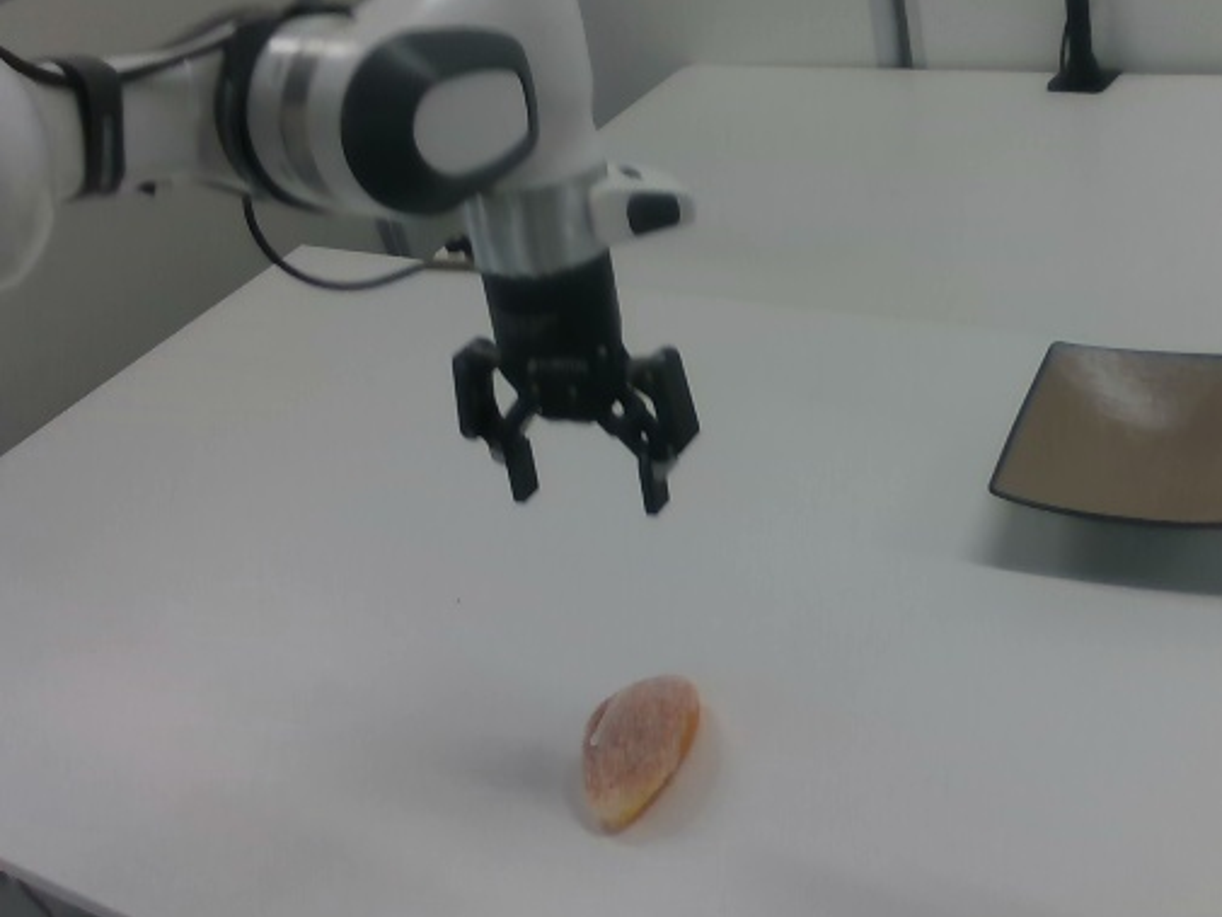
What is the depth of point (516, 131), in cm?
73.6
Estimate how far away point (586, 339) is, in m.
0.833
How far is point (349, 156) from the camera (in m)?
0.687
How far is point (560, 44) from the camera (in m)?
0.765
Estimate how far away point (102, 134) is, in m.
0.688
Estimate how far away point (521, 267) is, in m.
0.800
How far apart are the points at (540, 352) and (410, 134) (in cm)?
17.6
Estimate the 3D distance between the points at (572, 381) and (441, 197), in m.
0.168
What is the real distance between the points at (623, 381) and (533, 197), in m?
0.128
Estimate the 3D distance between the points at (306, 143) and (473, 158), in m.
0.078
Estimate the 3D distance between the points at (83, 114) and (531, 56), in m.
0.213
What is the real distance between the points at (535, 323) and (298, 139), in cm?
17.3
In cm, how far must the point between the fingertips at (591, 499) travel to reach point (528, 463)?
4.8
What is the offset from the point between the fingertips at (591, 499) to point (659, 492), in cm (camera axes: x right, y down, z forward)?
4.5, -0.7, -3.1
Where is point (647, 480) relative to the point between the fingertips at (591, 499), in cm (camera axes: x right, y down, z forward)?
3.8, -1.5, -3.7
